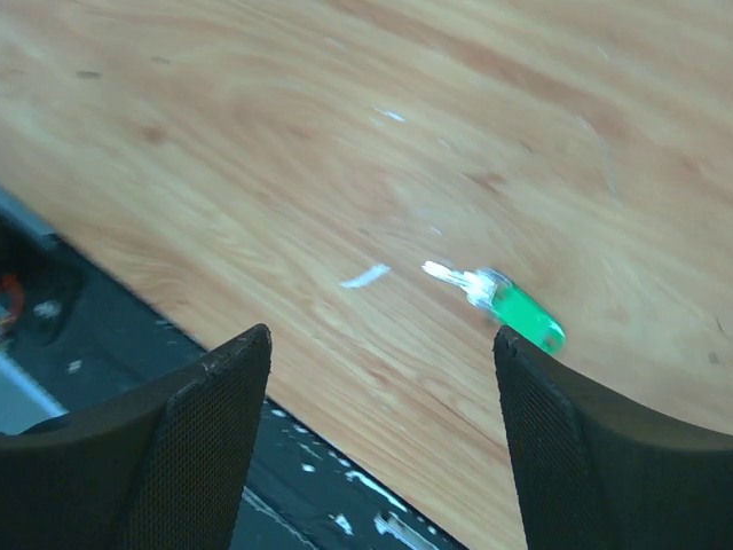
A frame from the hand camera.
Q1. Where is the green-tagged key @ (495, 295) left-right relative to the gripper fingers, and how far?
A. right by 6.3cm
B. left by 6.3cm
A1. A

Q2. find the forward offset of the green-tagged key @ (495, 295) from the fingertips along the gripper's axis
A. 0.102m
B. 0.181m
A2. A

